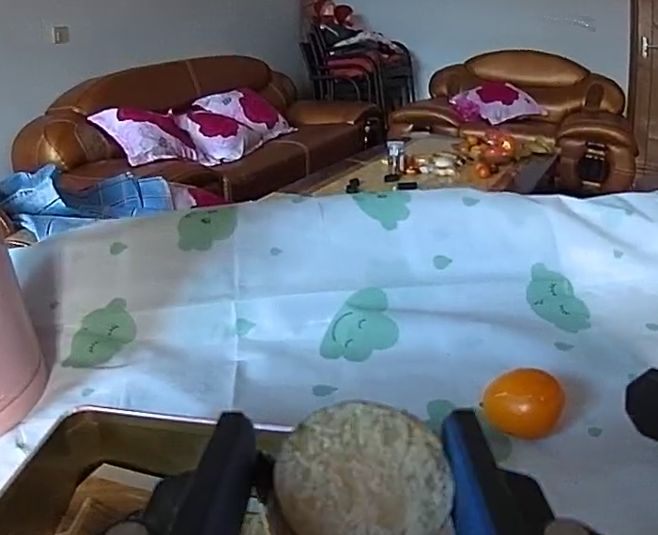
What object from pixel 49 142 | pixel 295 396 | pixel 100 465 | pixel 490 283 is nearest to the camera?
pixel 100 465

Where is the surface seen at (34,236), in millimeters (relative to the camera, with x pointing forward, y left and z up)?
(1076, 609, 66)

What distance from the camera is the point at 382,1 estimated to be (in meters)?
4.22

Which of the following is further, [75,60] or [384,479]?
[75,60]

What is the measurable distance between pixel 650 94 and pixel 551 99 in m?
0.97

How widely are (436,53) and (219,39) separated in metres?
1.69

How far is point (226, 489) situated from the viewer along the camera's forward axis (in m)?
0.09

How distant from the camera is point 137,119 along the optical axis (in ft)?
7.74

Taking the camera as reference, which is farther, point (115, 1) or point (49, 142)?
point (115, 1)

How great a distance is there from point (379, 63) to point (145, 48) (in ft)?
5.51

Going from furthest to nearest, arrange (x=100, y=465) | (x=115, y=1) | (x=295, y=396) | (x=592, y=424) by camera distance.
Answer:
(x=115, y=1) → (x=295, y=396) → (x=592, y=424) → (x=100, y=465)

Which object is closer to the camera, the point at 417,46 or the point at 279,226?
the point at 279,226

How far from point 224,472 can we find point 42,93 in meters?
2.89

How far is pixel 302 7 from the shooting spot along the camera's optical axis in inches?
172.68

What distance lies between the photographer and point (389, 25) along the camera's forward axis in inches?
168.28

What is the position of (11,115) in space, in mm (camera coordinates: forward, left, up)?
(2342, 1494, 718)

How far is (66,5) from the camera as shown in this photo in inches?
98.09

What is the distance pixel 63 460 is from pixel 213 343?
0.15m

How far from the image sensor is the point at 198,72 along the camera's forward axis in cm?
311.6

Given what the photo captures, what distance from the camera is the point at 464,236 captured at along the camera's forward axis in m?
0.42

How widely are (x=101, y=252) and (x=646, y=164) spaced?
433.3 centimetres

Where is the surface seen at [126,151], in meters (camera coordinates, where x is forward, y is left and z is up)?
(2.280, 0.854, 0.489)

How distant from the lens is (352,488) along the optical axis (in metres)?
0.10
